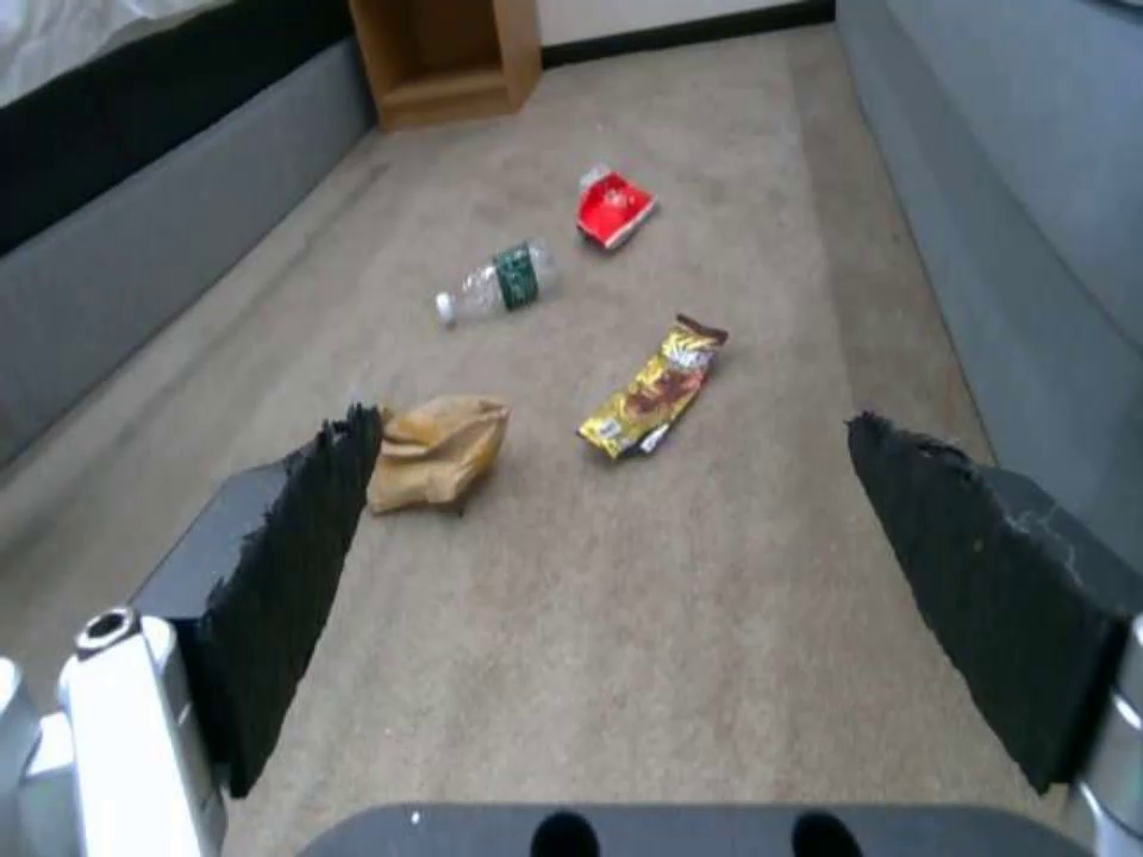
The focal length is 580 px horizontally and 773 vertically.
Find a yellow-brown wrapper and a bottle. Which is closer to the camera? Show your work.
Yellow-brown wrapper: pixel (656, 387), depth ≈ 68.4 cm
Bottle: pixel (499, 283), depth ≈ 85.7 cm
Compare the depths: 68.4 < 85.7
Answer: yellow-brown wrapper
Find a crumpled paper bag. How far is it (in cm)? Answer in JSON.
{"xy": [435, 451], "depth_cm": 62.0}
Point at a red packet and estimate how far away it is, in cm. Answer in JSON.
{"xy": [613, 208], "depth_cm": 95.2}
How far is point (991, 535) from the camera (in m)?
0.087
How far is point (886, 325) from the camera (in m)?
0.698
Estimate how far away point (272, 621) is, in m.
0.079
